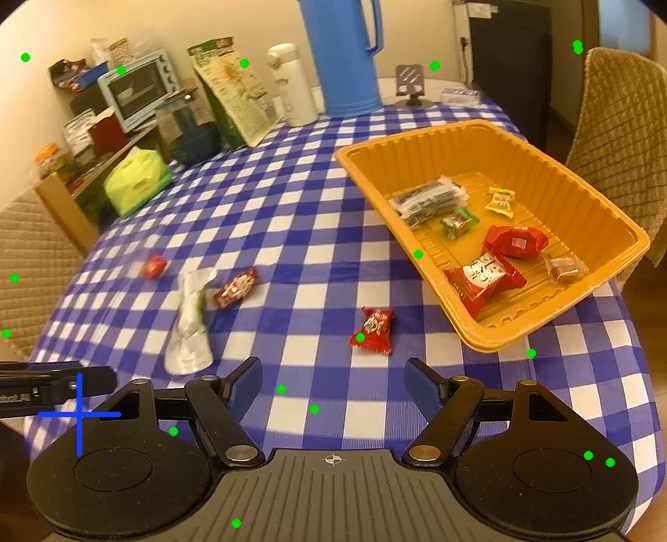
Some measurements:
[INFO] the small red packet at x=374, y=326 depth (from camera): 23 centimetres
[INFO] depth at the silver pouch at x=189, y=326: 27 centimetres
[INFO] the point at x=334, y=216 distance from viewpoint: 36 centimetres
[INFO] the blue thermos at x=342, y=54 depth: 49 centimetres
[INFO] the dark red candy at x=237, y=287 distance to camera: 29 centimetres
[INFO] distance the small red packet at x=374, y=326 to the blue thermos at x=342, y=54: 56 centimetres
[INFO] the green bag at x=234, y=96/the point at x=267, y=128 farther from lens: the point at x=267, y=128
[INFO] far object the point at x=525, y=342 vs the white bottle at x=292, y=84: the white bottle at x=292, y=84
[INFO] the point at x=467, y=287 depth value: 22 centimetres
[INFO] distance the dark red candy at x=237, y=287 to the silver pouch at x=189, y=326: 6 centimetres
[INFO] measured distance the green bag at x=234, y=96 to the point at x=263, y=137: 12 centimetres
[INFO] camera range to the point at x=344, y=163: 31 centimetres
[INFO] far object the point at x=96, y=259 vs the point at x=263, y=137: the point at x=263, y=137
